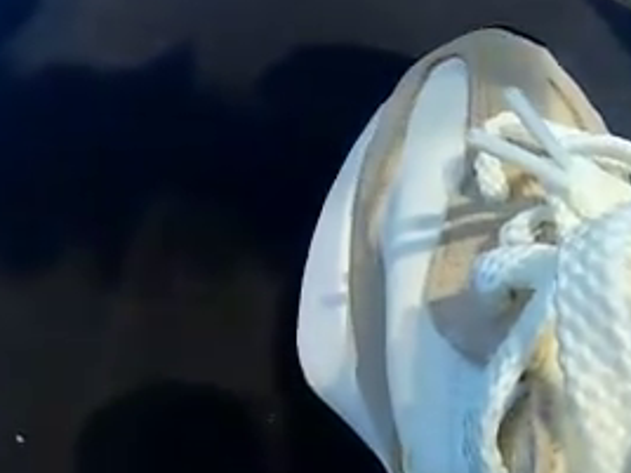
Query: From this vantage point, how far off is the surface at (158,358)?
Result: 0.175 metres
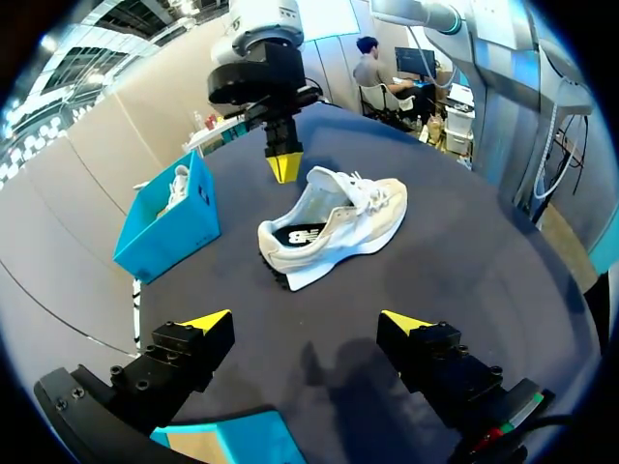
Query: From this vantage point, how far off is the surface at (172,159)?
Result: 2.094 metres
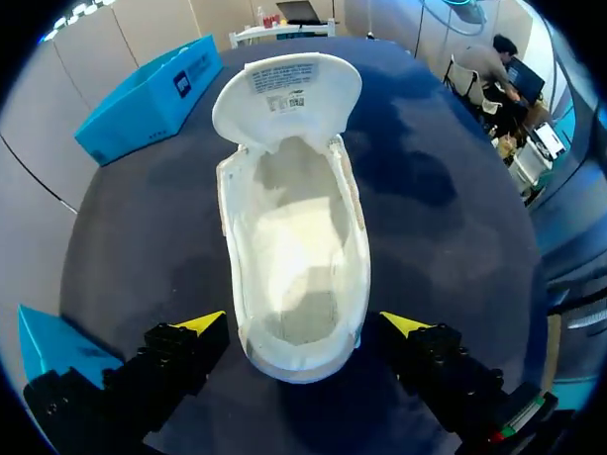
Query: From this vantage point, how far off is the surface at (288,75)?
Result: 0.086 metres
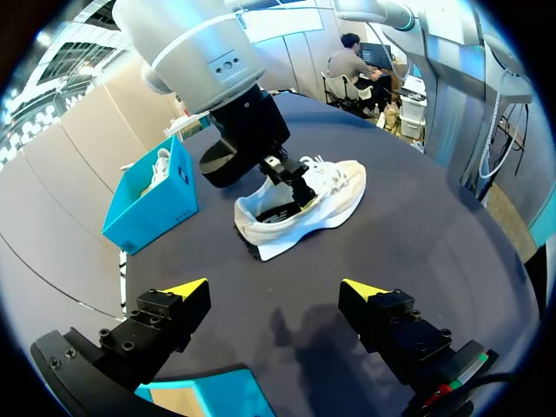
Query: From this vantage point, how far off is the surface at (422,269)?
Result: 0.239 metres
